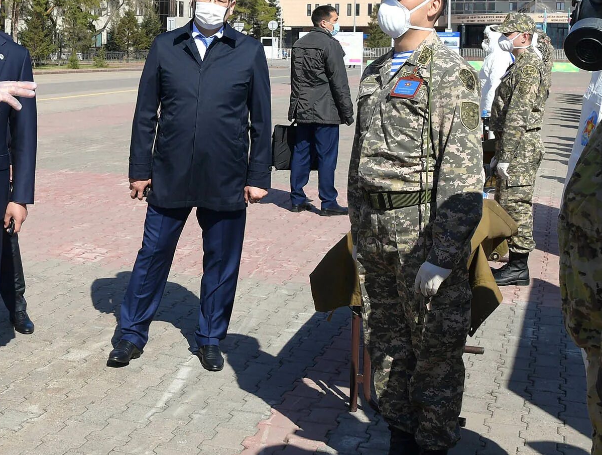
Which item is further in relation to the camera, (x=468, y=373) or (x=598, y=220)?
(x=468, y=373)

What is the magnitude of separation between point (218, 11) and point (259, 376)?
7.07ft

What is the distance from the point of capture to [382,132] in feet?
14.0

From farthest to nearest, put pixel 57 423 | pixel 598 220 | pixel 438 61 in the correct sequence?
pixel 57 423 → pixel 438 61 → pixel 598 220

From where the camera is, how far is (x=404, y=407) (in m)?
4.45

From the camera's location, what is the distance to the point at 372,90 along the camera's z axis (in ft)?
14.5

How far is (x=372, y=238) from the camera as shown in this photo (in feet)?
14.3

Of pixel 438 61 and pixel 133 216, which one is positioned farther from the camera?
pixel 133 216

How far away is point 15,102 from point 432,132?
1946mm

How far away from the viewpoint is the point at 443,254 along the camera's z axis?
4.02 meters

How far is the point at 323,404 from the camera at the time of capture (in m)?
5.58

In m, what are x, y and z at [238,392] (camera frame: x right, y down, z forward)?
(-0.35, 0.91, 5.71)

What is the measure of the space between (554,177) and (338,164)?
3.24 metres

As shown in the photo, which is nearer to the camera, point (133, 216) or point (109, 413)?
point (109, 413)

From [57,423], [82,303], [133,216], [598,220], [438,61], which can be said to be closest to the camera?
[598,220]

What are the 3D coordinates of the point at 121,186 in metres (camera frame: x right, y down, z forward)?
(-2.29, -0.52, 12.95)

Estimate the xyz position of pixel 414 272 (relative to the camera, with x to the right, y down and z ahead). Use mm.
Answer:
(451, 178, 4241)

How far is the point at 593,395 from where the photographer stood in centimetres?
347

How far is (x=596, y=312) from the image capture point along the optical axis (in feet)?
11.7

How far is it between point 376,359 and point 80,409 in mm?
1730

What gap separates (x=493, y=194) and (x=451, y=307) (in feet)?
17.5

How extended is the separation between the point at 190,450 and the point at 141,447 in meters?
0.23

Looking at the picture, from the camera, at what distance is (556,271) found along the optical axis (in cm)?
904
